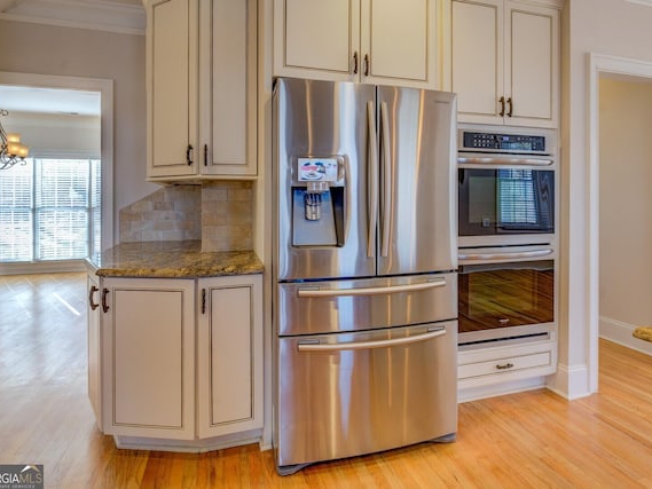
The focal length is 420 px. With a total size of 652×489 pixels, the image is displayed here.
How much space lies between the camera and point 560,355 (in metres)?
2.63

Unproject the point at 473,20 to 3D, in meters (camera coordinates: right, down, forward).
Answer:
(0.86, -1.30, 2.39)

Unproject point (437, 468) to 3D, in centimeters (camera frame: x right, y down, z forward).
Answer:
(52, 104, 192)

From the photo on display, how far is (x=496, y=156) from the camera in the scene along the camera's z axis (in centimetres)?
241

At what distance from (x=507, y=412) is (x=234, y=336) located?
1660mm

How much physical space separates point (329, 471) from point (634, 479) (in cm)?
135

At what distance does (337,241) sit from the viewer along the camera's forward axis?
6.33 feet

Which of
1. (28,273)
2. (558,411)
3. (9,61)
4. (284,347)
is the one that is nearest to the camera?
(284,347)

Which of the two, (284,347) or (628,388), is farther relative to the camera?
(628,388)

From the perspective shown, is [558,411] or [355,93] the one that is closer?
[355,93]

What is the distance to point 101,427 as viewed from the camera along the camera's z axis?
202 centimetres

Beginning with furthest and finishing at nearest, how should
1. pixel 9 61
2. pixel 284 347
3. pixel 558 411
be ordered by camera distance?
pixel 9 61, pixel 558 411, pixel 284 347

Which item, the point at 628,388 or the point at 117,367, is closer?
the point at 117,367

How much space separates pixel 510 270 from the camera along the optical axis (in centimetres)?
248

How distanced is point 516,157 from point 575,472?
1.67 meters

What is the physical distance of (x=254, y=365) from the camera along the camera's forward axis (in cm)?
203

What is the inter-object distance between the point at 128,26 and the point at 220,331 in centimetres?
248

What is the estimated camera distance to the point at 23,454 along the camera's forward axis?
204 cm

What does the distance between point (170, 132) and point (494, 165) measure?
1835 millimetres

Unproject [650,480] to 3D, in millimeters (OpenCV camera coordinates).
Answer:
(1423, 1036, 1788)

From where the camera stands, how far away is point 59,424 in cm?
233

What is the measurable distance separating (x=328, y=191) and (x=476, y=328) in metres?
1.24

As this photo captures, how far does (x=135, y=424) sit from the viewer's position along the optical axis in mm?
2005
